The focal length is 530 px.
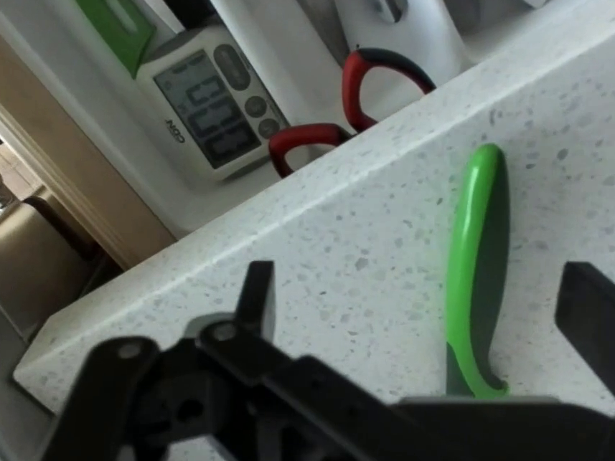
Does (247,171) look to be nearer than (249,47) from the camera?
No

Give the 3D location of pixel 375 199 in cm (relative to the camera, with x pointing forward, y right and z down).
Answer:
(18.3, 2.4, -1.1)

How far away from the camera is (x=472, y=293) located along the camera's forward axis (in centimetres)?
18.6

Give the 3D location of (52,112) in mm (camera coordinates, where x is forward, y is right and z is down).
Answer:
(267, -129, -60)

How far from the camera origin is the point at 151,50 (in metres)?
0.30

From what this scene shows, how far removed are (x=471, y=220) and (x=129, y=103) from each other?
0.22 m

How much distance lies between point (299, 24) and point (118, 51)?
0.10 meters

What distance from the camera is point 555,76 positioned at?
0.541 ft

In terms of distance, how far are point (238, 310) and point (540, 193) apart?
0.12 meters

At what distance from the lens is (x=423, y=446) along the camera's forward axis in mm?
74

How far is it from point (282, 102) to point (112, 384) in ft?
0.69

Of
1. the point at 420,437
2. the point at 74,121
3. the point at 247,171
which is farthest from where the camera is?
the point at 247,171

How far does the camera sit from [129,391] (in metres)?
0.10

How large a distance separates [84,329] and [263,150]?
0.15 metres

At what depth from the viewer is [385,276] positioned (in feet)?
0.65

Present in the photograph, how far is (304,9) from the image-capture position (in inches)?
11.55

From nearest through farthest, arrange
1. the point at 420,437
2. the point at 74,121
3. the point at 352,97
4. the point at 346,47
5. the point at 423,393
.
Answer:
the point at 420,437
the point at 423,393
the point at 352,97
the point at 74,121
the point at 346,47

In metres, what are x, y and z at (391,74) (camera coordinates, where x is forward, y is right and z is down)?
(0.299, 0.048, -0.089)

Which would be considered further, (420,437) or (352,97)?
(352,97)

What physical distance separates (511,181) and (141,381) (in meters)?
0.14

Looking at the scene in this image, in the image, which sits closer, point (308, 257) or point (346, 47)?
point (308, 257)

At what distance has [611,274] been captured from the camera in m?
0.20

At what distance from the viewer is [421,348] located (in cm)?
21.6
